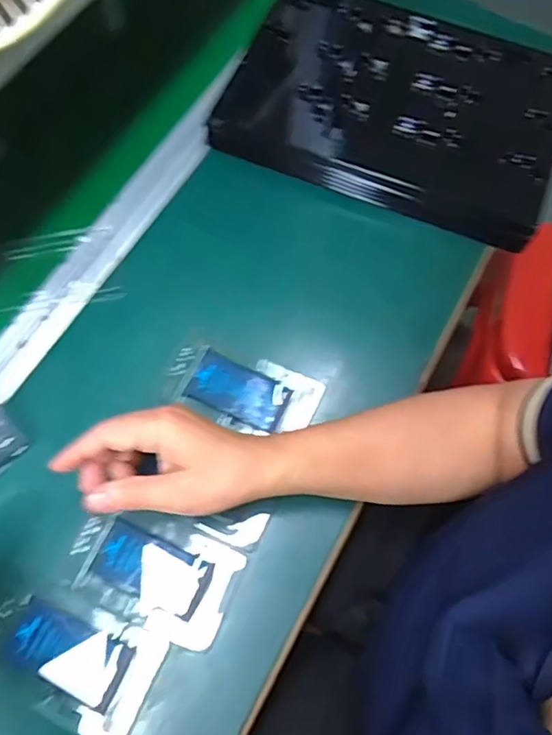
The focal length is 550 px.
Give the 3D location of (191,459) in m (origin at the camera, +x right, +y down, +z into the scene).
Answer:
(-0.054, 0.058, 0.347)

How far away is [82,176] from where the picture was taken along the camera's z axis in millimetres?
1076

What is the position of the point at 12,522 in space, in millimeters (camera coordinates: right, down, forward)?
(-206, 122, 433)

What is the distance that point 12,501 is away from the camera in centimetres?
43.9

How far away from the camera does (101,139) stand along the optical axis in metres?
1.030

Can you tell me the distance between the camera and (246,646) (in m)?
0.407

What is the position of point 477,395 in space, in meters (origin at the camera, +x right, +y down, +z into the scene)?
(0.159, 0.022, 0.427)

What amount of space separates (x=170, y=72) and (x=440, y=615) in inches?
36.77

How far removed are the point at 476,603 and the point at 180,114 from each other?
962 mm

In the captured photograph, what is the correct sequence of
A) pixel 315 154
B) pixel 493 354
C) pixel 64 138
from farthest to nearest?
pixel 64 138, pixel 493 354, pixel 315 154

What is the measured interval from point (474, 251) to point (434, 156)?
100 millimetres

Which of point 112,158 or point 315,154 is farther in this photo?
point 112,158

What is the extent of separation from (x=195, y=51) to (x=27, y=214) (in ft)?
1.481

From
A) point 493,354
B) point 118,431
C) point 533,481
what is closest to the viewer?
point 533,481

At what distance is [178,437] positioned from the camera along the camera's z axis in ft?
1.152

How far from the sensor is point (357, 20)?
578 mm

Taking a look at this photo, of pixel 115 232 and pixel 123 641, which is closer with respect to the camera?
pixel 123 641

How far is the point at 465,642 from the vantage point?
277 millimetres

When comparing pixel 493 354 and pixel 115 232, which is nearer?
pixel 115 232

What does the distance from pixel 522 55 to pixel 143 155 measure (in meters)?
0.732

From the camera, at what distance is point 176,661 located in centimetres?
39.9

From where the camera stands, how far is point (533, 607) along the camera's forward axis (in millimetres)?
257

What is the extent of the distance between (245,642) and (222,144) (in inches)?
17.97
